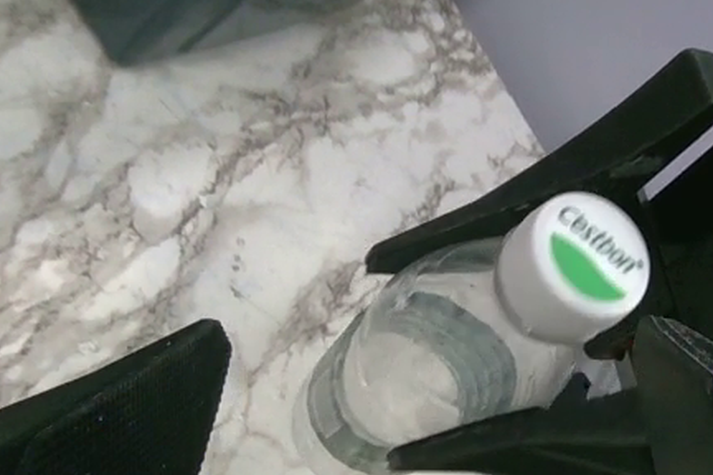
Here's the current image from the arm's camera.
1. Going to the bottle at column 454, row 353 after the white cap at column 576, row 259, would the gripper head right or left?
Left
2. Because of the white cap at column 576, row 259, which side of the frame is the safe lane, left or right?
Left
